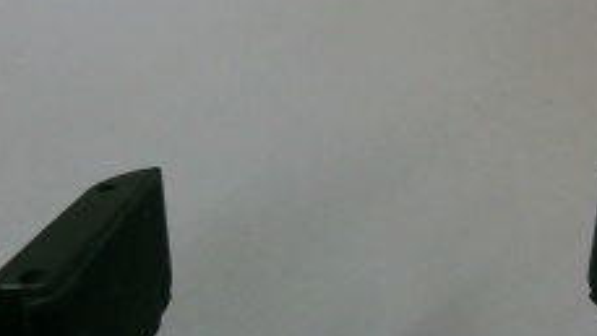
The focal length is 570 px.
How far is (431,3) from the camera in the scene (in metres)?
0.251

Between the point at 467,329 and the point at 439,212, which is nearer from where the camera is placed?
the point at 467,329

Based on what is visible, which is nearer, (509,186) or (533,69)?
(509,186)

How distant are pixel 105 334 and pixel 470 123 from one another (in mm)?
162

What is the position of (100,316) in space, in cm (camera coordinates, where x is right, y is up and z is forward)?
(-2.5, -1.9, 7.5)

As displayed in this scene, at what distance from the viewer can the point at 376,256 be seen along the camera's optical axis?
178 millimetres

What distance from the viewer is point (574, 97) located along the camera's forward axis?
207 millimetres

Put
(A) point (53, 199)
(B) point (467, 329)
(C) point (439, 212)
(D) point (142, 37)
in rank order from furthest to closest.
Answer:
1. (D) point (142, 37)
2. (A) point (53, 199)
3. (C) point (439, 212)
4. (B) point (467, 329)

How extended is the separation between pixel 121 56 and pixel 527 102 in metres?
0.173

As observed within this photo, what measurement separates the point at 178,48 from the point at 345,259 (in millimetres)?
130

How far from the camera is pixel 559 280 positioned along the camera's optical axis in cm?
16.5

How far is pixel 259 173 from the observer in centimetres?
20.5

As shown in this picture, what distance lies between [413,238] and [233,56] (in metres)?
0.116

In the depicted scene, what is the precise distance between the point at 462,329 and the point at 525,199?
0.051 meters

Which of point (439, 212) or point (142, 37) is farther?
point (142, 37)

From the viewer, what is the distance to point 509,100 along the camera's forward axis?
21.0 cm

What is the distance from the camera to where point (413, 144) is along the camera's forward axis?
20.3 cm

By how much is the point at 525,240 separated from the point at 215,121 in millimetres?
122

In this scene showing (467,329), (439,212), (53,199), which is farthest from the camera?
(53,199)

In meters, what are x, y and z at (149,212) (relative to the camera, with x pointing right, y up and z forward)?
(-0.024, -0.007, 0.092)

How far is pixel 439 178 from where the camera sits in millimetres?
193

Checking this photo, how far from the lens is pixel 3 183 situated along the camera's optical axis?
0.217 meters

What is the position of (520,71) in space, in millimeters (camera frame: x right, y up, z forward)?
(88, 38, 219)
